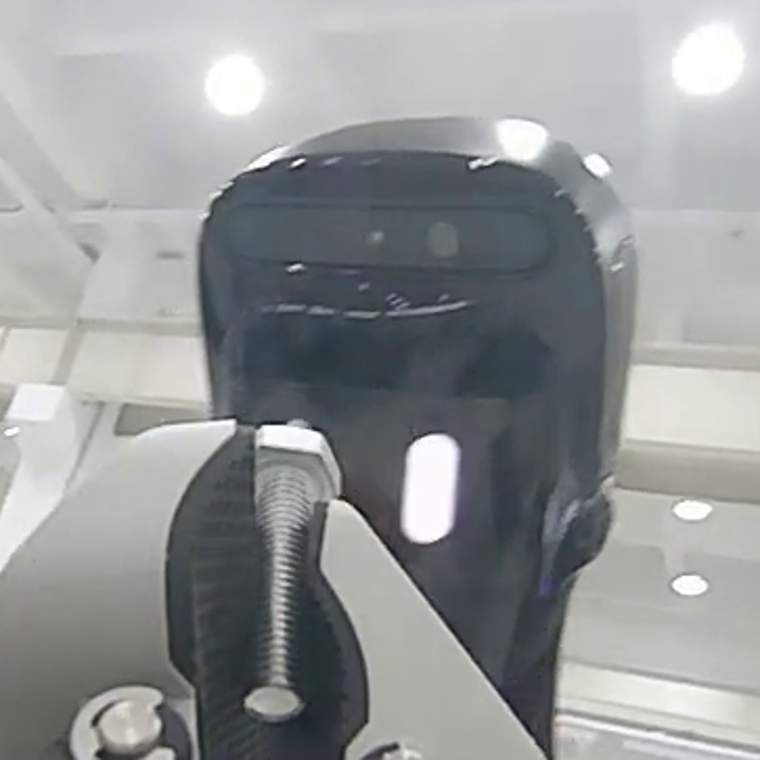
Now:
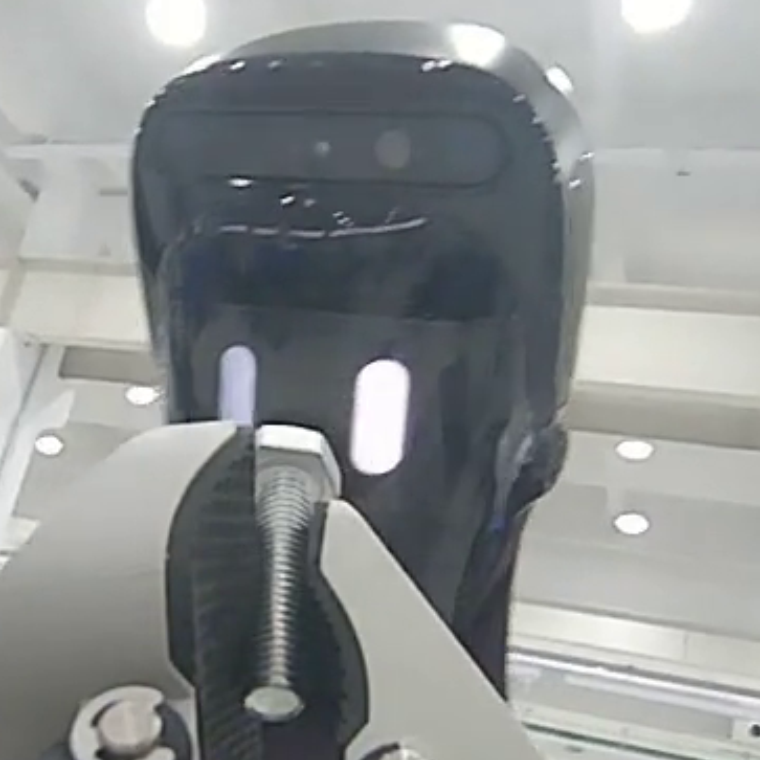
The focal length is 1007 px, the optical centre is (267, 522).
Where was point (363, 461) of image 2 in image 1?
[413, 530]
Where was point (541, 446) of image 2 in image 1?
[586, 516]
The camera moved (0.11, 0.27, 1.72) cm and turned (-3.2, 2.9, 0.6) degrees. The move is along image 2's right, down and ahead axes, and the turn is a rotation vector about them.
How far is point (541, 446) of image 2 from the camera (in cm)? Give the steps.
Match in image 1: (586, 516)
Lens distortion: small
With the camera's turn undone = (586, 516) rotated by (3.2, -2.9, -0.6) degrees = (531, 457)
Shift in y = 457 - 446 = 11 px
Pixels from centre = 457 - 522 = -65 px
Depth = (focal length * move down - pixels from centre * move ahead) / shift = (1007 * 0.27 - (-65) * 1.72) / 11 = (271.89 - (-111.8)) / 11 = 383.69 / 11 = 34.9 cm
